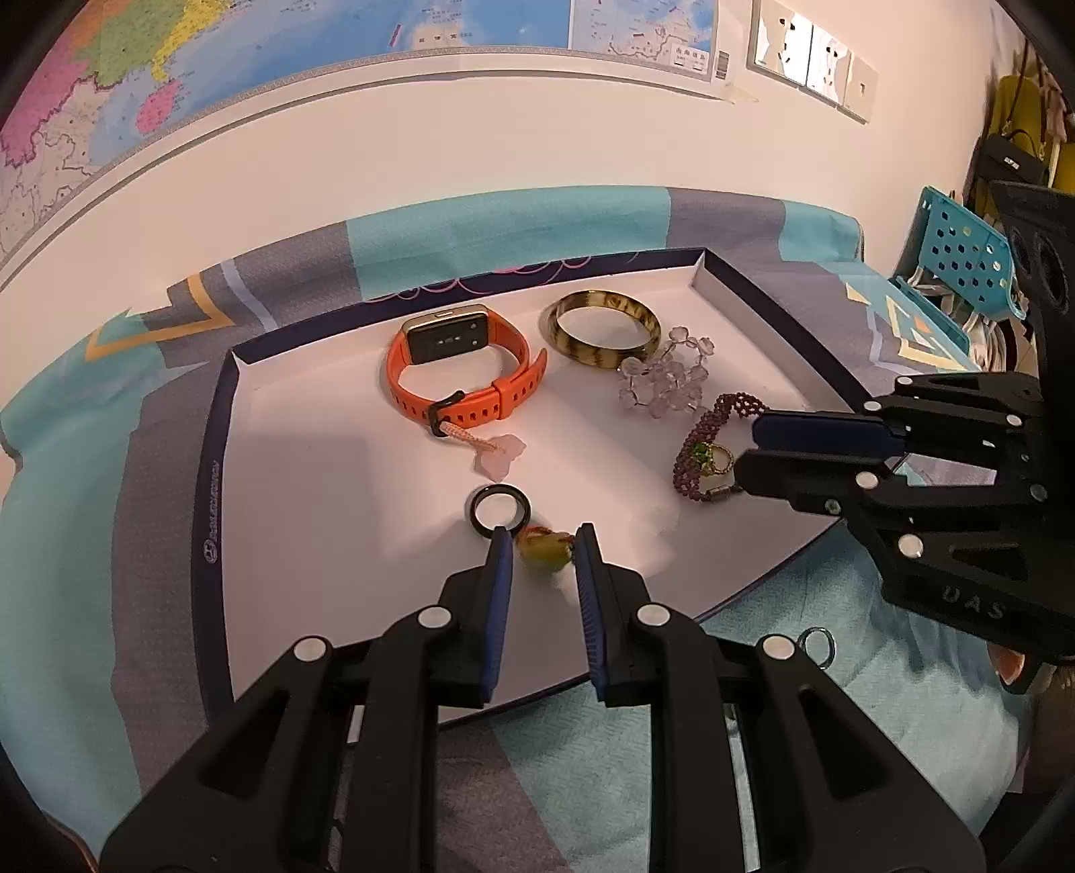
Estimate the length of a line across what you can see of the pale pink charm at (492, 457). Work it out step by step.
Physical size: about 1.9 cm
Endpoints: (482, 474), (508, 434)
Size in pixels = sqrt((508 - 482)^2 + (474 - 434)^2) = 48 px
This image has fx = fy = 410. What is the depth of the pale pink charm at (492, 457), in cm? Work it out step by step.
Depth = focal length * physical size / size in pixels = 410 * 1.9 / 48 = 16.2 cm
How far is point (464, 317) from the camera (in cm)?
19.0
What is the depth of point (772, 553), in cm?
14.3
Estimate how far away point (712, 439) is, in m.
0.175
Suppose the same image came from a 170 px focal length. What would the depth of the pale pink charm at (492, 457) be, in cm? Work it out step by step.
Depth = focal length * physical size / size in pixels = 170 * 1.9 / 48 = 6.7 cm
